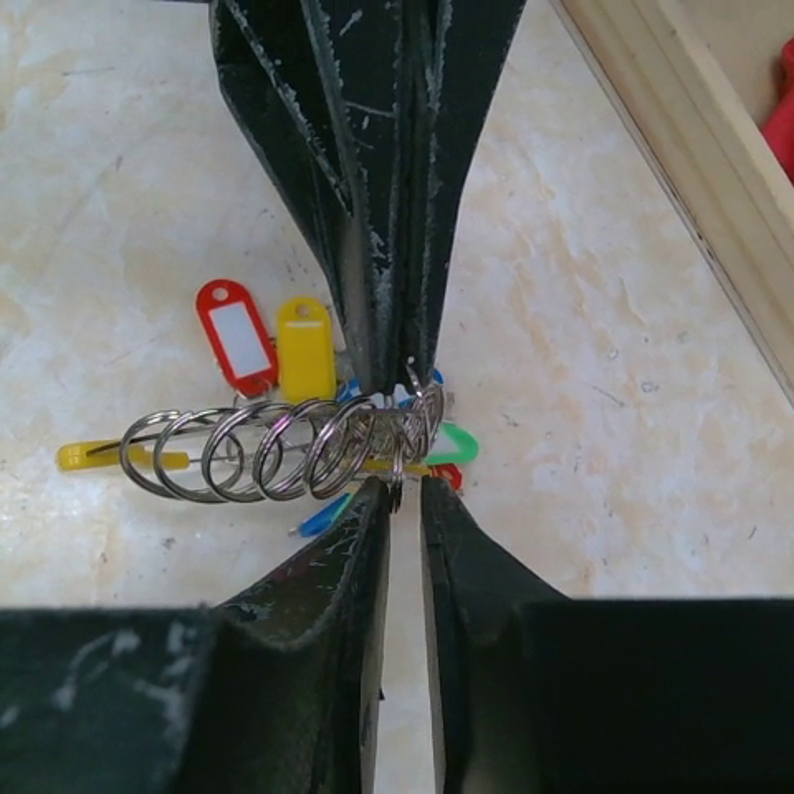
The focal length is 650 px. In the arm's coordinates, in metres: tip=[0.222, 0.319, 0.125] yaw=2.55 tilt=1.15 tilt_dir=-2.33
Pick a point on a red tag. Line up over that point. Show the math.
Red tag: pixel (229, 313)
Spot straight below the gripper: (306, 521)
Offset right in the picture ≈ -0.036 m
Offset up in the picture ≈ 0.079 m
Picture right, in the arm's axes = (cos(yaw), sin(yaw)) = (cos(2.55), sin(2.55)) = (-0.830, 0.558)
Picture up, in the arm's axes = (-sin(yaw), cos(yaw)) = (-0.558, -0.830)
Move = offset right · picture right + offset up · picture up = -0.036 · (-0.830, 0.558) + 0.079 · (-0.558, -0.830) = (-0.014, -0.086) m
New position = tip + move = (0.222, 0.319) + (-0.014, -0.086) = (0.208, 0.233) m
Distance to move = √((-0.014)² + (-0.086)²) = 0.087 m
Lined up before the move (within 0.02 m)? 0.087 ≥ 0.02, so no
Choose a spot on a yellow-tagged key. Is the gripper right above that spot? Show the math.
Yellow-tagged key: pixel (305, 315)
Spot straight below the gripper: (306, 521)
Offset right in the picture ≈ -0.012 m
Offset up in the picture ≈ 0.069 m
Picture right, in the arm's axes = (cos(yaw), sin(yaw)) = (cos(2.55), sin(2.55)) = (-0.830, 0.558)
Picture up, in the arm's axes = (-sin(yaw), cos(yaw)) = (-0.558, -0.830)
Move = offset right · picture right + offset up · picture up = -0.012 · (-0.830, 0.558) + 0.069 · (-0.558, -0.830) = (-0.029, -0.064) m
New position = tip + move = (0.222, 0.319) + (-0.029, -0.064) = (0.193, 0.255) m
Distance to move = √((-0.029)² + (-0.064)²) = 0.070 m
Lined up (within 0.02 m)? 0.070 ≥ 0.02, so no
